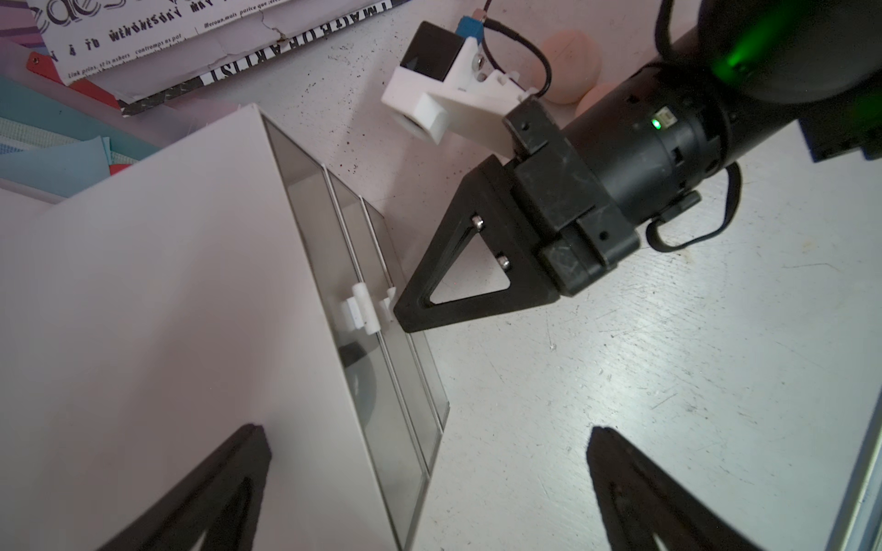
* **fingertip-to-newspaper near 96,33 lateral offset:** Left: 0.228 m
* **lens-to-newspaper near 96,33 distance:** 0.203 m
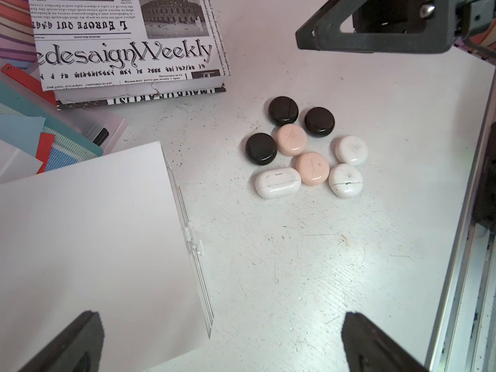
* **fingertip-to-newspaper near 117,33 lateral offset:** Left: 0.162 m
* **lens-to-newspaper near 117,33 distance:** 0.335 m
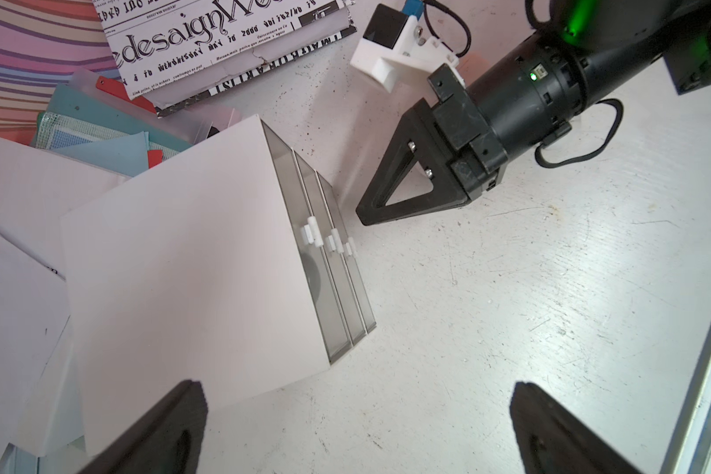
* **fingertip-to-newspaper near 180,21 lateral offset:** Left: 0.198 m
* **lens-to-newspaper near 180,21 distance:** 0.307 m
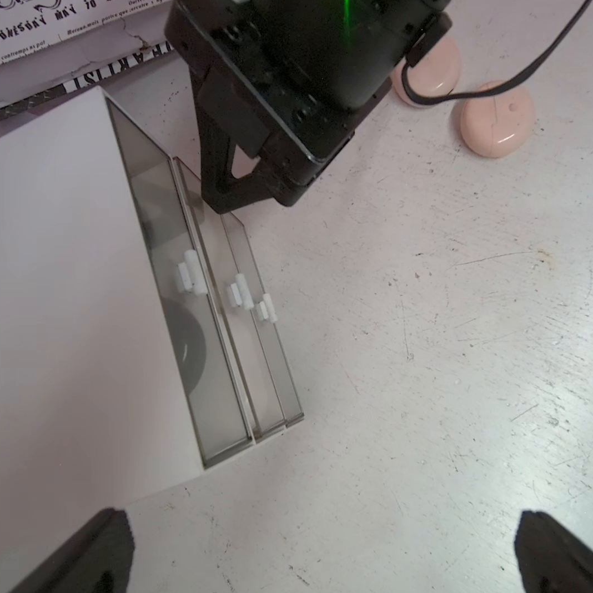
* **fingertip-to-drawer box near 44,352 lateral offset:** Left: 0.117 m
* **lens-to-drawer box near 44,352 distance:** 0.148 m
